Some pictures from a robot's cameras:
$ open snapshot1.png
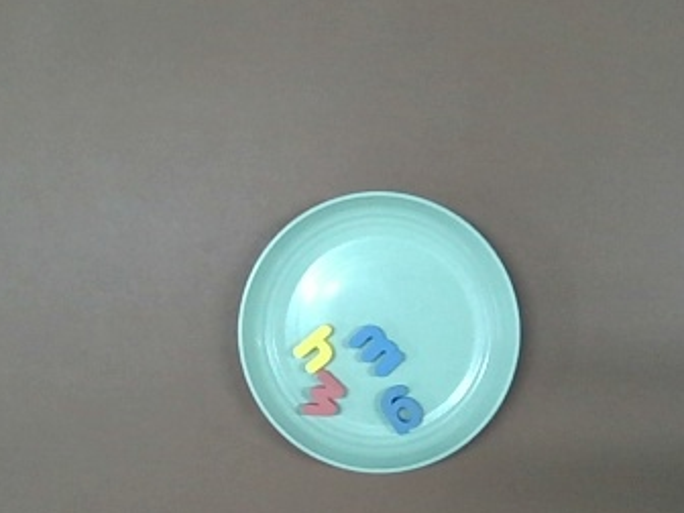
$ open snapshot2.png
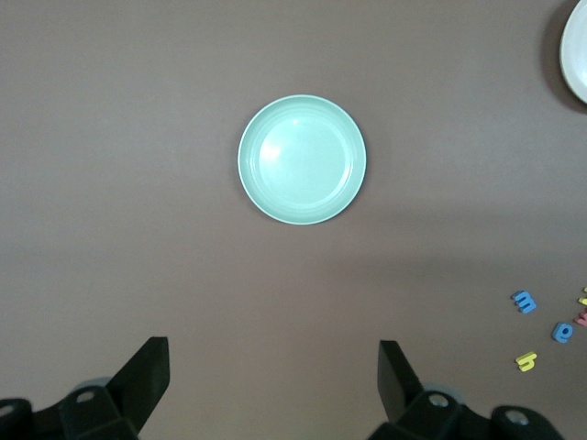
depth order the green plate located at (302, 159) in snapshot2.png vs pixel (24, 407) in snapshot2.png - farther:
The green plate located at (302, 159) in snapshot2.png
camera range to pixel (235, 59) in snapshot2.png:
556 millimetres
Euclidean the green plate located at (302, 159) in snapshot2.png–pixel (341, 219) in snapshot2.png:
117 millimetres
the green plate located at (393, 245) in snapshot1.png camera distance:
579 millimetres
